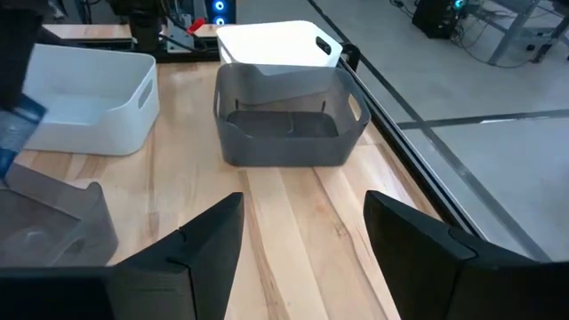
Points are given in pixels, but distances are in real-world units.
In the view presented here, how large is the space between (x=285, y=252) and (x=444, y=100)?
234.0 cm

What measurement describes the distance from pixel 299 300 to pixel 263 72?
0.314 meters

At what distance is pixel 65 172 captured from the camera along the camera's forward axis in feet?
1.166

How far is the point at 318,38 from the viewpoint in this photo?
1.851 feet

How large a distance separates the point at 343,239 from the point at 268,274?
9.6 centimetres

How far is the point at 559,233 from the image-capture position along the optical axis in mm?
1418

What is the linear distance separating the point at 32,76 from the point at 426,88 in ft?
8.113

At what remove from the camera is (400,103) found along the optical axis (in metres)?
2.117

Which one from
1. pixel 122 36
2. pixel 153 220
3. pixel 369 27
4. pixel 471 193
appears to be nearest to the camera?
pixel 153 220

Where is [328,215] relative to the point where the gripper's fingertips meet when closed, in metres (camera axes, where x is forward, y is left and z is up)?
(0.242, -0.045, -0.052)

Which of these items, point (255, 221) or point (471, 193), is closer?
point (255, 221)

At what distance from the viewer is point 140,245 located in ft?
0.987

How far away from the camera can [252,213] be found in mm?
343

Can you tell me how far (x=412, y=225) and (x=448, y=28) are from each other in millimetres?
3659

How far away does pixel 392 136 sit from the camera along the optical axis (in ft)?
1.467

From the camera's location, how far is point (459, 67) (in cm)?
265.9

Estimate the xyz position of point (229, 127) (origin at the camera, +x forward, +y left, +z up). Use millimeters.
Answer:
(337, 62, 35)

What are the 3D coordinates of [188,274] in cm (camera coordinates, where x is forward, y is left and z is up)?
(5.8, 1.9, -2.4)

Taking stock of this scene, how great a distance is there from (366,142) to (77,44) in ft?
1.880

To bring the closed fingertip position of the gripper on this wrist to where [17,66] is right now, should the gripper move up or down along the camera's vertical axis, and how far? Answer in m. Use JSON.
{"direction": "up", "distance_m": 0.083}

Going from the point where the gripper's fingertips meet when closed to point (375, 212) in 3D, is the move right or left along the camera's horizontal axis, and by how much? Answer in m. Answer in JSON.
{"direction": "right", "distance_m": 0.023}

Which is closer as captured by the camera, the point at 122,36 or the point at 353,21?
the point at 122,36

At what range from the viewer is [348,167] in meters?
0.413

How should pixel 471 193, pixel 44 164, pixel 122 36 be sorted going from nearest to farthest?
pixel 44 164 < pixel 122 36 < pixel 471 193

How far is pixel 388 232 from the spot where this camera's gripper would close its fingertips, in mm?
29

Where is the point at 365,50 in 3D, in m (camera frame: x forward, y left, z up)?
(2.718, -0.783, 1.011)
